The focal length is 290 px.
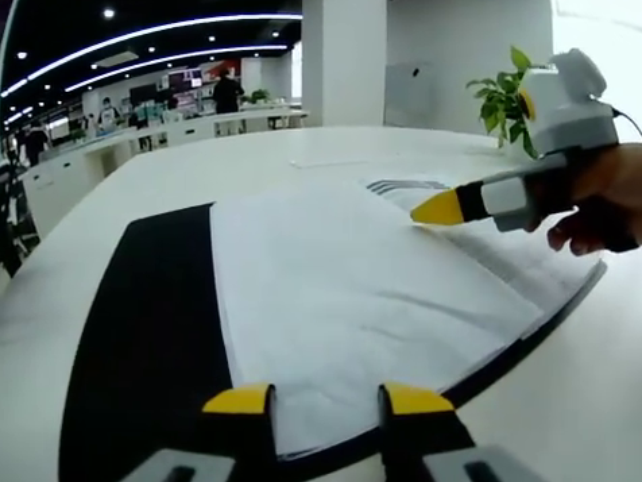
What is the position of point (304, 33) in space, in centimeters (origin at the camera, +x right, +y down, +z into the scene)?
(-20.0, -234.5, 256.9)

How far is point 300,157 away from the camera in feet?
1.806

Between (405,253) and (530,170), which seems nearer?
(530,170)

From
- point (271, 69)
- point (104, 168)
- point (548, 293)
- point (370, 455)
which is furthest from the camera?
point (271, 69)

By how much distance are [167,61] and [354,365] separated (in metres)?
7.269

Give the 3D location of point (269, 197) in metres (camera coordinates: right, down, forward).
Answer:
(-0.062, -0.052, 0.334)

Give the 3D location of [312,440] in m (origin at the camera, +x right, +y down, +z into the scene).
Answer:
(-0.004, 0.081, 0.095)

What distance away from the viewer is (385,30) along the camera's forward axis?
7.755 ft

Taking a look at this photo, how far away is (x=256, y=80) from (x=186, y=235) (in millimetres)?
6921

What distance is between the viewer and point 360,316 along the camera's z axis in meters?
0.158

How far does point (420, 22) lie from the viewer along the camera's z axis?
2.643m

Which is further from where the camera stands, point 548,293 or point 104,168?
point 104,168

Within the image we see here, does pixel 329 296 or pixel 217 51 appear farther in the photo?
pixel 217 51

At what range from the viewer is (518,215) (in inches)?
6.32

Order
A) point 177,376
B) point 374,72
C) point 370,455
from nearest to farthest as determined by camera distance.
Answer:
point 370,455 → point 177,376 → point 374,72

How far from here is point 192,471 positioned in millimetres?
49

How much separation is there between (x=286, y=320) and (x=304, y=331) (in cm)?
1.4

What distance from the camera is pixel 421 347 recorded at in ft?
0.441

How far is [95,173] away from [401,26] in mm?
3987

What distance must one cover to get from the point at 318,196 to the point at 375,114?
2896mm

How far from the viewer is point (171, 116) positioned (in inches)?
105.83

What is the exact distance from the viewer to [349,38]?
231.1 cm

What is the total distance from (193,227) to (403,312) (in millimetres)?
224
